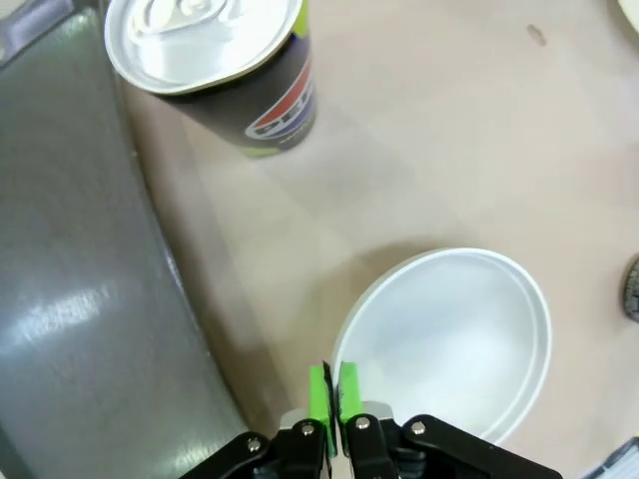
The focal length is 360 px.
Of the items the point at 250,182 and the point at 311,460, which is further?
the point at 250,182

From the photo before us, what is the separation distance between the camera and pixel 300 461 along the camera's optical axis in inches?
3.31

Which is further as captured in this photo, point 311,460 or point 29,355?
point 29,355

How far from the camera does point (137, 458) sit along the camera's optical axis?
0.207 metres

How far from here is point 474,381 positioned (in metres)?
0.154

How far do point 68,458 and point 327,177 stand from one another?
306mm

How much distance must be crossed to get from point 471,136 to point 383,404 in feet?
0.469

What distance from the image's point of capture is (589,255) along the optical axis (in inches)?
7.33

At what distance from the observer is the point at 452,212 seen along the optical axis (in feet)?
0.600

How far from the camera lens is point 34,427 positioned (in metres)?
0.209

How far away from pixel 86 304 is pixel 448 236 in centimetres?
21.6

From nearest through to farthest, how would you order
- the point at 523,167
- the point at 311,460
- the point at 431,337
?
the point at 311,460 → the point at 431,337 → the point at 523,167

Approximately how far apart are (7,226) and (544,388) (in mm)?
385

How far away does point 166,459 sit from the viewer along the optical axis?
0.676ft

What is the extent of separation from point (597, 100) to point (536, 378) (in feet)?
0.581

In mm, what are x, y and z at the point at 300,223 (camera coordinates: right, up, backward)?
(-10, 11, -184)

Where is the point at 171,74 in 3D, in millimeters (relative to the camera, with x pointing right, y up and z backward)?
(-32, 37, -67)

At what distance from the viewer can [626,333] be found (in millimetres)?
195

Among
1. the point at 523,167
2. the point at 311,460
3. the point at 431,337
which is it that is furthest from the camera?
the point at 523,167

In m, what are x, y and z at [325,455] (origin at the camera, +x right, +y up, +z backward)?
(0.002, -0.059, -0.090)

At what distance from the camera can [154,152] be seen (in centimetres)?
17.8

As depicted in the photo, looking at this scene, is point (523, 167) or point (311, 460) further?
point (523, 167)

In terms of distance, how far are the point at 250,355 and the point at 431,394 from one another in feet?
0.331
